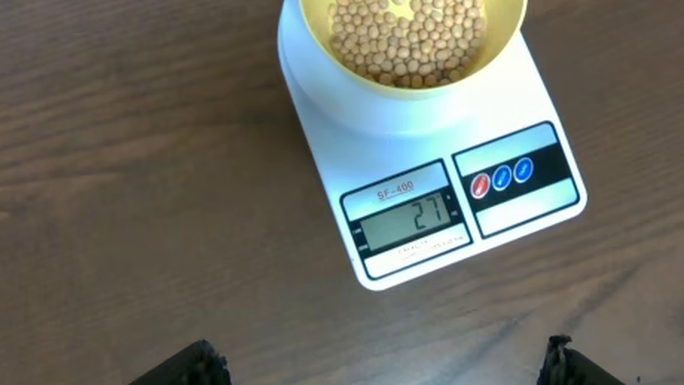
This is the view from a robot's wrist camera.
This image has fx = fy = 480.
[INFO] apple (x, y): Not in view
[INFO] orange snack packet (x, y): Can't see any orange snack packet
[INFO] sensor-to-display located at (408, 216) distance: 291 millimeters
